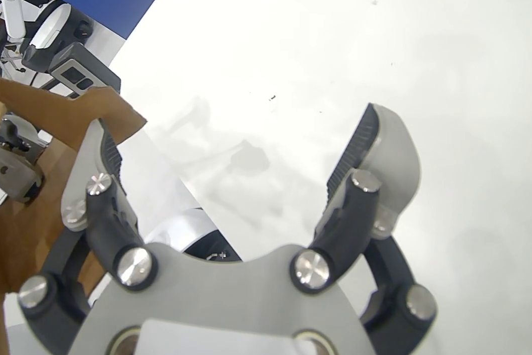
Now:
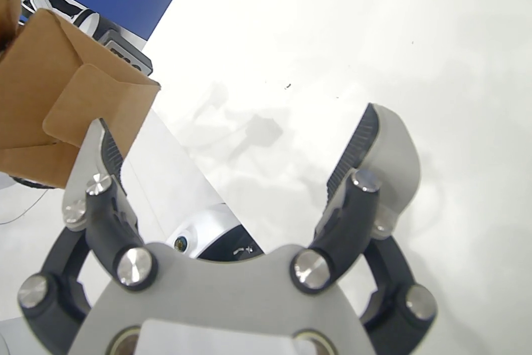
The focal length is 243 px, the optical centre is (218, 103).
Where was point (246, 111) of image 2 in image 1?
[229, 121]
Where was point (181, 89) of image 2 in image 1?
[162, 93]
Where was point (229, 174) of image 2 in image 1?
[210, 184]
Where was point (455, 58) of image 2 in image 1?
[430, 83]
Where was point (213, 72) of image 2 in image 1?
[196, 79]
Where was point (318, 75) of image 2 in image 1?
[302, 89]
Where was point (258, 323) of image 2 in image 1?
on the gripper
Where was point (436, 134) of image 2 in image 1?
hidden
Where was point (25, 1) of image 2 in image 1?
out of view
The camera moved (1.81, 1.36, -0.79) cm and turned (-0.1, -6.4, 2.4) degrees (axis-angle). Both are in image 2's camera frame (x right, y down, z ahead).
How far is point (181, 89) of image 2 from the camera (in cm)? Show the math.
Same point in image 1: (162, 93)
Lens distortion: small
With the camera's turn undone = (162, 93) rotated by (0.1, 6.4, -2.4) degrees = (190, 95)
Shift in x = 190 - 181 = 9 px, too small to triangulate
Depth by eye: about 53.3 cm
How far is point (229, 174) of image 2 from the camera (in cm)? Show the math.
Same point in image 1: (210, 184)
Lens distortion: small
With the camera's turn undone = (210, 184) rotated by (0.1, 6.4, -2.4) degrees = (241, 183)
Shift in x = 241 - 229 = 12 px
Pixels from centre = 241 - 218 = 23 px
Depth = (focal length * move right - pixels from centre * move ahead) / shift = (243 * 1.81 - 23 * (-0.79)) / 12 = (439.83 - (-18.17)) / 12 = 458 / 12 = 38.2 cm
